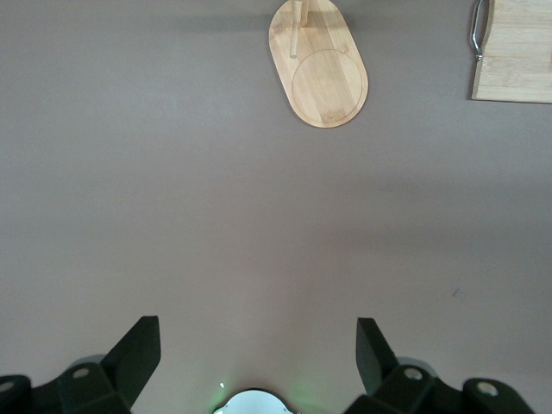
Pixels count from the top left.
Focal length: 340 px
**Question:** Okay, the surface at <501, 26> versus the surface at <189, 362>: which one's closer to the camera? Answer in JSON.
**Answer:** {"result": "surface at <501, 26>"}

**Question:** distance from the surface at <99, 83> to the surface at <189, 362>? Use centimetres. Answer in JSON.
**Answer:** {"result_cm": 58}

**Question:** Length of the straight line joining the surface at <501, 26> and the surface at <218, 78>? Use centimetres. Answer in JSON.
**Answer:** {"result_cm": 47}

